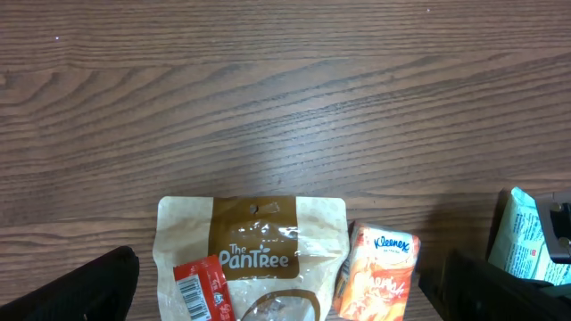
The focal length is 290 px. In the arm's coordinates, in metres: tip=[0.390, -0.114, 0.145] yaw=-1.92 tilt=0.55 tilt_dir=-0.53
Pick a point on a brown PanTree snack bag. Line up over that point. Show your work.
Brown PanTree snack bag: pixel (252, 248)
Spot straight below the gripper: (266, 217)
Gap right in the picture ≈ -0.010 m
Gap up in the picture ≈ -0.023 m
Picture right, in the arm's axes = (cos(yaw), sin(yaw)) = (cos(-1.92), sin(-1.92)) = (-0.342, -0.940)
Picture up, in the arm's axes = (-sin(yaw), cos(yaw)) = (0.940, -0.342)
Move = gap right × picture right + gap up × picture up = -0.010 × (-0.342, -0.940) + (-0.023) × (0.940, -0.342) = (-0.018, 0.017) m
New position = tip + move = (0.390, -0.114) + (-0.018, 0.017) = (0.372, -0.097) m
Distance to move = √((-0.018)² + 0.017²) = 0.025 m
Lined up already (within 0.02 m)? 0.025 ≥ 0.02, so no
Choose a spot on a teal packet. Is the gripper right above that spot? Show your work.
Teal packet: pixel (523, 240)
Spot straight below the gripper: (266, 217)
Gap right in the picture ≈ 0.218 m
Gap up in the picture ≈ -0.019 m
Picture right, in the arm's axes = (cos(yaw), sin(yaw)) = (cos(-1.92), sin(-1.92)) = (-0.342, -0.940)
Picture up, in the arm's axes = (-sin(yaw), cos(yaw)) = (0.940, -0.342)
Move = gap right × picture right + gap up × picture up = 0.218 × (-0.342, -0.940) + (-0.019) × (0.940, -0.342) = (-0.092, -0.198) m
New position = tip + move = (0.390, -0.114) + (-0.092, -0.198) = (0.298, -0.312) m
Distance to move = √((-0.092)² + (-0.198)²) = 0.218 m
Lined up (within 0.02 m)? 0.218 ≥ 0.02, so no
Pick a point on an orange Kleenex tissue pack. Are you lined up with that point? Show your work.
Orange Kleenex tissue pack: pixel (377, 273)
Spot straight below the gripper: (266, 217)
Gap right in the picture ≈ 0.086 m
Gap up in the picture ≈ -0.041 m
Picture right, in the arm's axes = (cos(yaw), sin(yaw)) = (cos(-1.92), sin(-1.92)) = (-0.342, -0.940)
Picture up, in the arm's axes = (-sin(yaw), cos(yaw)) = (0.940, -0.342)
Move = gap right × picture right + gap up × picture up = 0.086 × (-0.342, -0.940) + (-0.041) × (0.940, -0.342) = (-0.068, -0.067) m
New position = tip + move = (0.390, -0.114) + (-0.068, -0.067) = (0.322, -0.181) m
Distance to move = √((-0.068)² + (-0.067)²) = 0.095 m
Lined up (within 0.02 m)? 0.095 ≥ 0.02, so no
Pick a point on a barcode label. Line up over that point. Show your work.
Barcode label: pixel (193, 298)
Spot straight below the gripper: (266, 217)
Gap right in the picture ≈ -0.051 m
Gap up in the picture ≈ -0.055 m
Picture right, in the arm's axes = (cos(yaw), sin(yaw)) = (cos(-1.92), sin(-1.92)) = (-0.342, -0.940)
Picture up, in the arm's axes = (-sin(yaw), cos(yaw)) = (0.940, -0.342)
Move = gap right × picture right + gap up × picture up = -0.051 × (-0.342, -0.940) + (-0.055) × (0.940, -0.342) = (-0.034, 0.067) m
New position = tip + move = (0.390, -0.114) + (-0.034, 0.067) = (0.356, -0.047) m
Distance to move = √((-0.034)² + 0.067²) = 0.075 m
Lined up already (within 0.02 m)? 0.075 ≥ 0.02, so no
